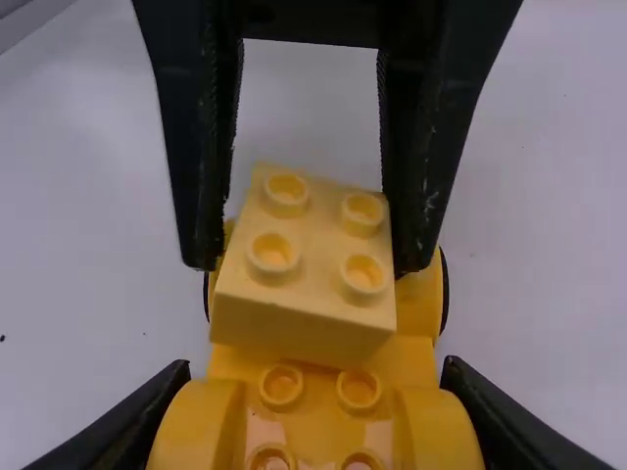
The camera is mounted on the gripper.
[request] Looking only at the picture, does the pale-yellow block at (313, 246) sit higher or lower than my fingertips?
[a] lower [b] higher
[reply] b
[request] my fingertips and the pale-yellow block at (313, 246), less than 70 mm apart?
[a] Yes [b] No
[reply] a
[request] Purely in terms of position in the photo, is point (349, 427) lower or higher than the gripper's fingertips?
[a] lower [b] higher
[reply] a
